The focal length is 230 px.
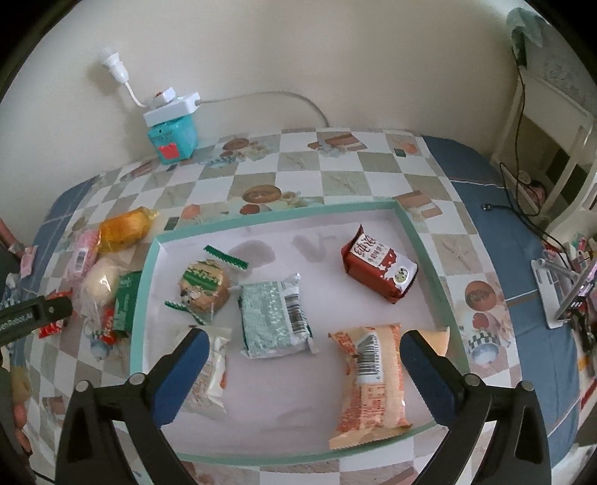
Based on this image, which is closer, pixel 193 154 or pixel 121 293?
pixel 121 293

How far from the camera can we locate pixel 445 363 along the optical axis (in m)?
0.069

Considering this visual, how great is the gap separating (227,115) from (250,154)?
119 mm

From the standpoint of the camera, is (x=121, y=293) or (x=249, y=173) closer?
(x=121, y=293)

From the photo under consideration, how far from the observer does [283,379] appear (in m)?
0.174

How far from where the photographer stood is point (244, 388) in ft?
0.556

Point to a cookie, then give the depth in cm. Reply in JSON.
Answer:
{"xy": [203, 285], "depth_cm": 20.0}

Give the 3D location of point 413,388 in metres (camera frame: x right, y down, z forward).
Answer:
(0.096, 0.109, 0.162)

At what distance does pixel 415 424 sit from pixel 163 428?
228 millimetres

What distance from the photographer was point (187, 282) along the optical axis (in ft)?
0.665

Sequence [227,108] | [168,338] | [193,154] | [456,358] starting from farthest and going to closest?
1. [193,154]
2. [227,108]
3. [168,338]
4. [456,358]

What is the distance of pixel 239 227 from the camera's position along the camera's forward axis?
0.801ft

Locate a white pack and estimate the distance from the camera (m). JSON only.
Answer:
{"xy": [213, 369], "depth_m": 0.161}

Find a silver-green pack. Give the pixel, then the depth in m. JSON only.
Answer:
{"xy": [274, 319], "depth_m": 0.176}

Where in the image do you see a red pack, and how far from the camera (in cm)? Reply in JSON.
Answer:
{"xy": [381, 274], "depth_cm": 19.5}

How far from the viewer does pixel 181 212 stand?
11.39 inches

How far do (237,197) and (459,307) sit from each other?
12.06 inches

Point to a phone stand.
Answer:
[551,303]

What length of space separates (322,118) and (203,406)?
0.490 meters

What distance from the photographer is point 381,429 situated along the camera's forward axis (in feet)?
0.405

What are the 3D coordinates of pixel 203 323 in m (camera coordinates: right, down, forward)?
(-0.091, 0.055, 0.192)

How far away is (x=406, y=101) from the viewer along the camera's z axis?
0.346 meters

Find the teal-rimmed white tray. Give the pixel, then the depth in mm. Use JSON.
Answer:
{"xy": [144, 295], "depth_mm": 196}
